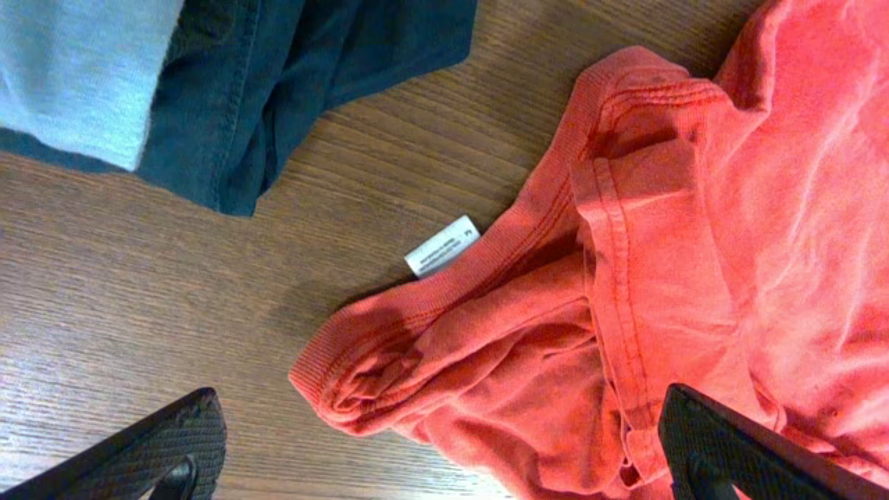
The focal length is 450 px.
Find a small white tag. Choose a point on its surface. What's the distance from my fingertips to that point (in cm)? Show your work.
Where the fingertips would meet: pixel (442, 410), depth ≈ 9.5 cm
Small white tag: pixel (446, 245), depth ≈ 20.0 cm
Ahead = object depth − fingertip depth = 20.0 − 9.5 = 10.5 cm
Right of the fingertips ≈ 0.1 cm
Down from the fingertips ≈ -3.6 cm
Distance = √(ahead² + right² + down²) = √(10.5² + 0.1² + (-3.6)²) = 11.1 cm
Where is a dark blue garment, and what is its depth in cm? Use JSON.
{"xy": [272, 60], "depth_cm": 13.8}
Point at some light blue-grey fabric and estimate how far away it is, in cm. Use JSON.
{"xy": [81, 46], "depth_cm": 9.8}
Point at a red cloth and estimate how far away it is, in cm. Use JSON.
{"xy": [681, 261], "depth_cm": 17.0}
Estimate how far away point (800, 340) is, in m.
0.250
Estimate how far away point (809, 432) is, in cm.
26.9
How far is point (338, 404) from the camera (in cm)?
19.0
